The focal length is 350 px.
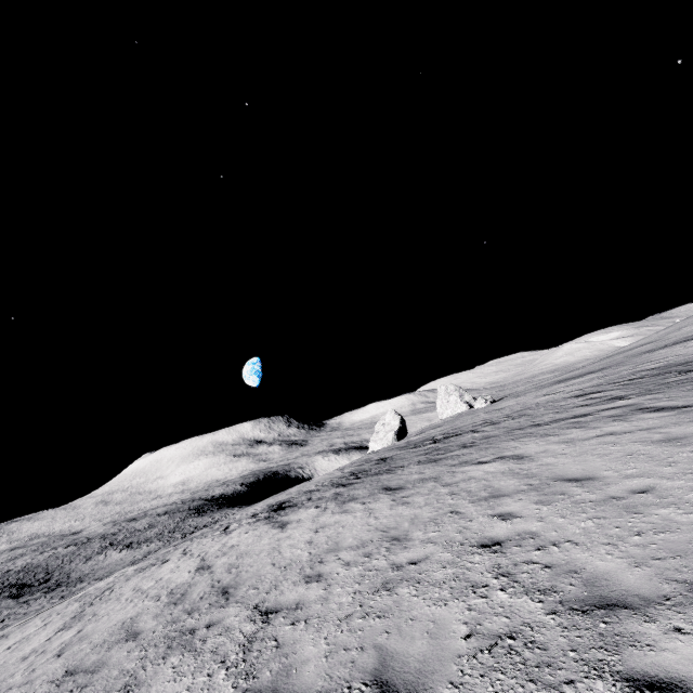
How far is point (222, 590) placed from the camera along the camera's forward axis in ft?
26.9

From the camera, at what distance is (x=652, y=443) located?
25.8 feet

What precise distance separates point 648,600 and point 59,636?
13.7 m

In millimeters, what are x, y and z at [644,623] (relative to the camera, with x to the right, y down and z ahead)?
(3015, 2796, 3502)

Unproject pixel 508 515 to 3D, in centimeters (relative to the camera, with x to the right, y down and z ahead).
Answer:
(319, 334, 682)

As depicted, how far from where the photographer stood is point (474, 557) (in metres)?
5.80

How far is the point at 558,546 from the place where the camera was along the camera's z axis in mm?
5277

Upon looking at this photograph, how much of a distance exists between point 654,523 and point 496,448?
24.3ft

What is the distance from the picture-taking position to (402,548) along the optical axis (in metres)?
7.06

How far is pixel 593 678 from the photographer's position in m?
3.12

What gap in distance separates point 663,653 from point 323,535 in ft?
25.3

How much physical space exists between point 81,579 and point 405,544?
250 ft

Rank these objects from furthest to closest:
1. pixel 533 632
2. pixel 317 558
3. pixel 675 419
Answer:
1. pixel 675 419
2. pixel 317 558
3. pixel 533 632

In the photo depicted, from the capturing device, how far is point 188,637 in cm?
647

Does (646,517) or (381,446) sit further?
(381,446)

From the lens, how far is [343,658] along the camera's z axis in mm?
4457

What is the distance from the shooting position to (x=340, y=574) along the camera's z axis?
689cm

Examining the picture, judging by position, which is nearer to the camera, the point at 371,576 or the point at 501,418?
the point at 371,576

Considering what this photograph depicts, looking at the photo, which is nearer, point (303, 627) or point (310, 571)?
point (303, 627)

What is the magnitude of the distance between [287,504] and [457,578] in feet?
44.4

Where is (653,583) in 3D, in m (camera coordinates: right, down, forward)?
(3.51, 2.70, 3.96)

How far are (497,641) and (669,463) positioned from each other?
5.37 metres

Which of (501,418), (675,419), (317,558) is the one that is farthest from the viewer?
(501,418)
